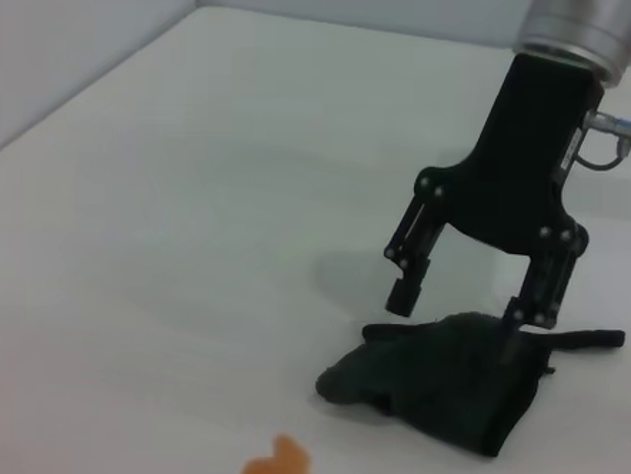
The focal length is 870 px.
Which one's nearer, the spot at pixel column 367, row 467 or the spot at pixel column 437, row 160?
Answer:
The spot at pixel column 367, row 467.
Please tell me the depth of the spot at pixel column 606, row 406 as seen from the camera. I need it in cm.
Answer:
47.7 cm.
What depth would a depth sensor at the camera report for the spot at pixel column 110, row 376 in cm?
Answer:
47.0 cm.
From the camera, how far is the spot at pixel column 269, row 203 in cm?
Answer:
62.8 cm.
Of the two, the spot at pixel column 107, row 26 and the spot at pixel column 580, row 219, which is closest to the camera?
Answer:
The spot at pixel column 580, row 219.
Determine the distance from the spot at pixel column 110, row 376 to the spot at pixel column 580, row 219. I need it in cm.
Answer:
35.7 cm.
